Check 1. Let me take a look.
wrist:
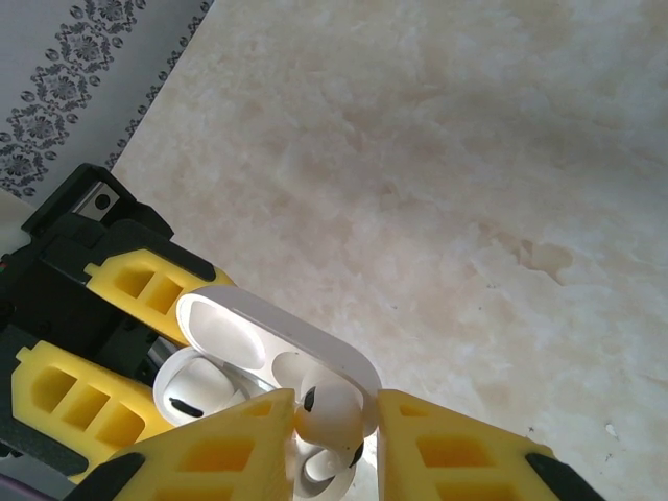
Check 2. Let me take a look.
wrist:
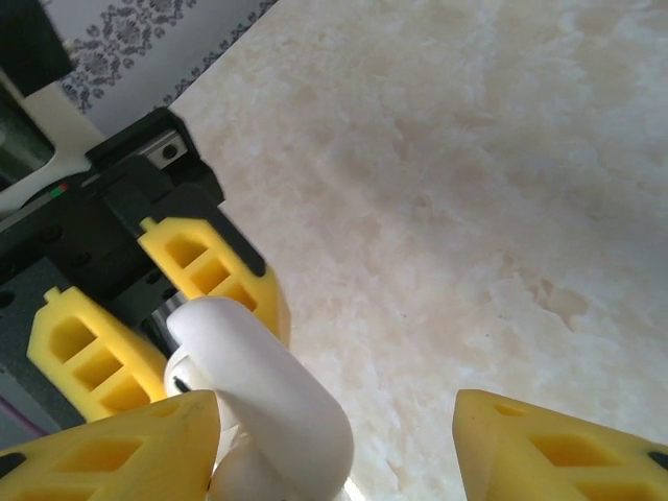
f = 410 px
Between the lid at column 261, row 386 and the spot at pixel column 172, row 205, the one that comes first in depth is the lid at column 261, row 386.
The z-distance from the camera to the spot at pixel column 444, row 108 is 42 centimetres.
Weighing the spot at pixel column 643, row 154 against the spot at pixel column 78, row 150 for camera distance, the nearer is the spot at pixel column 78, row 150.
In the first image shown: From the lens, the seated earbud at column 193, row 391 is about 11 centimetres away.
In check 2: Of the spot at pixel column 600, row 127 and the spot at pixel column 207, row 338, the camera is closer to the spot at pixel column 207, row 338.
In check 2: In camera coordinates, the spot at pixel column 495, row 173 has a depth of 38 centimetres.
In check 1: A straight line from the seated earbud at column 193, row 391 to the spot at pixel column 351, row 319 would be 28 centimetres long.
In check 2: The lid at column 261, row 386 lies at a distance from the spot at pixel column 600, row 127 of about 40 centimetres.
